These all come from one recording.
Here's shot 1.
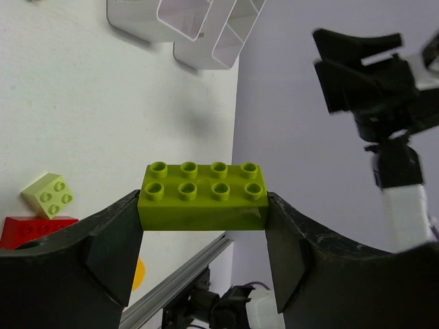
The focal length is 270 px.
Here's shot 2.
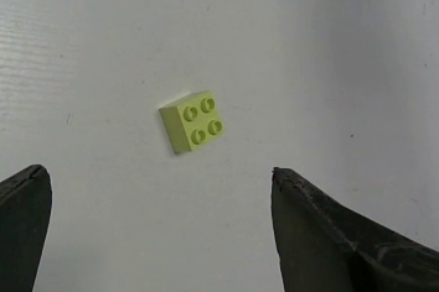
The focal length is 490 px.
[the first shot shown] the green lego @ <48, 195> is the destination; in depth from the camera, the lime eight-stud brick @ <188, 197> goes farther
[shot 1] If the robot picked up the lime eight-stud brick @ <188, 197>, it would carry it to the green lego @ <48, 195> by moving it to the left in the frame.
